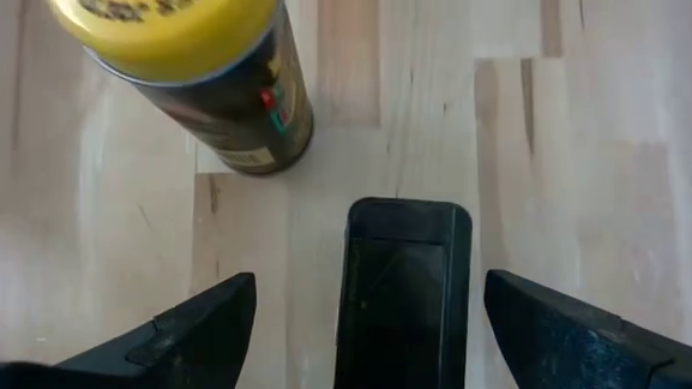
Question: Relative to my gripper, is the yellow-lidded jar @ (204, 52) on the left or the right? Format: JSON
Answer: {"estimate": "left"}

